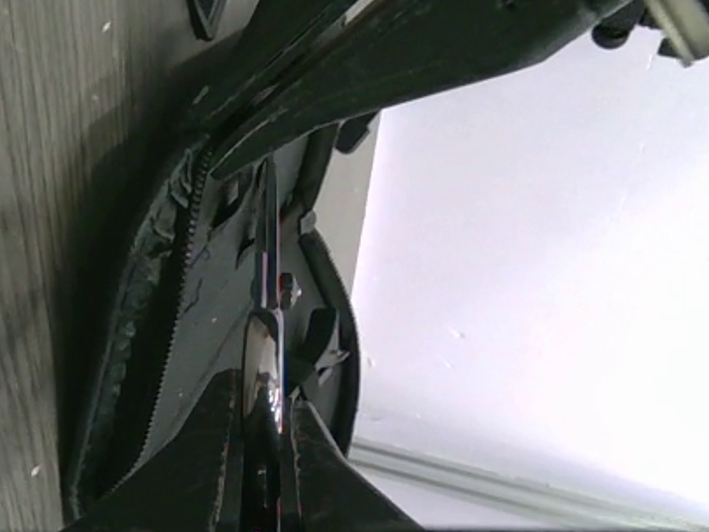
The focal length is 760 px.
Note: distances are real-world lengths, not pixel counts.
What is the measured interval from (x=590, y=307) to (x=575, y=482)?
239mm

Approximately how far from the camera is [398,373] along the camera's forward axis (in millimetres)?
871

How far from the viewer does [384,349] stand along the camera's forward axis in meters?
0.859

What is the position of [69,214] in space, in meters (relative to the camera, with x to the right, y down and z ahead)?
(-0.058, -0.011, 0.151)

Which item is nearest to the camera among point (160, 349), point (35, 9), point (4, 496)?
point (35, 9)

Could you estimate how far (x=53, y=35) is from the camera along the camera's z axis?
0.435 feet

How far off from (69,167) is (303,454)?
0.263 feet

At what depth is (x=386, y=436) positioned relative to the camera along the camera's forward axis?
3.030 feet

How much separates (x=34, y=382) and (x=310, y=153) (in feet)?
0.736

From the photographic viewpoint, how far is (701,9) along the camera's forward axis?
0.135 m

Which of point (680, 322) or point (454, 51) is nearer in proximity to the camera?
point (454, 51)

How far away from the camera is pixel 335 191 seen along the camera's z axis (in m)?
0.519

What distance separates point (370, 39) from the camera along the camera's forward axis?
0.473 feet

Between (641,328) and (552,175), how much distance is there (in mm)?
189

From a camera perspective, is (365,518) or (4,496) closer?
(365,518)

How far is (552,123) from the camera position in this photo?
0.704 meters

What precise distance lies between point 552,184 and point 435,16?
616mm

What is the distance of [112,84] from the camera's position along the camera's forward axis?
0.159 metres

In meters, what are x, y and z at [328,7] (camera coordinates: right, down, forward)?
(-0.005, -0.047, 0.144)

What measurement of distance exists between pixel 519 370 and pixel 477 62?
0.730 meters

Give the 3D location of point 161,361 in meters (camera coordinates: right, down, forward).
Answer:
(-0.044, 0.022, 0.169)

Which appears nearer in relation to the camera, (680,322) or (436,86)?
(436,86)

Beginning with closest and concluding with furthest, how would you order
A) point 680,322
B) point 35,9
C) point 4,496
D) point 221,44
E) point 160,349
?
point 35,9
point 4,496
point 160,349
point 221,44
point 680,322
